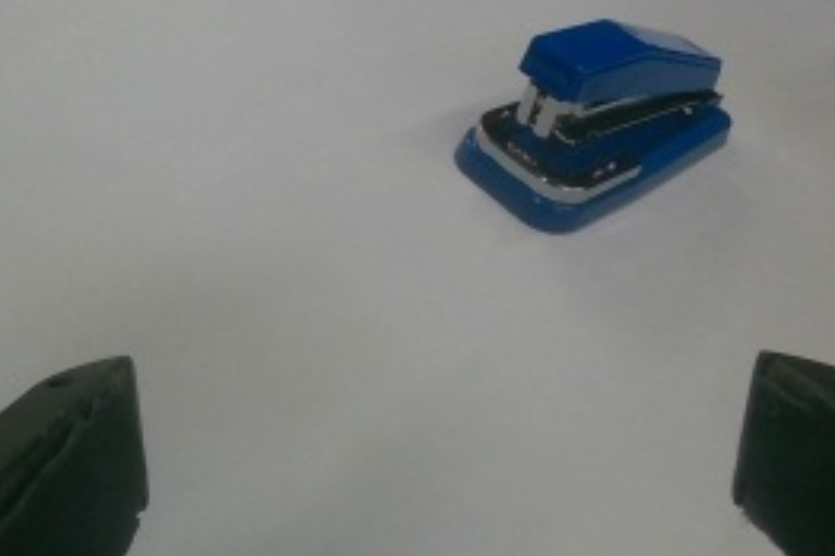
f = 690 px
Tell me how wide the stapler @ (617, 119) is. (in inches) I'd put it at 3.9 in.
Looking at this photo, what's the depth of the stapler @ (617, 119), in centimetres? Somewhere near 25.7 cm.
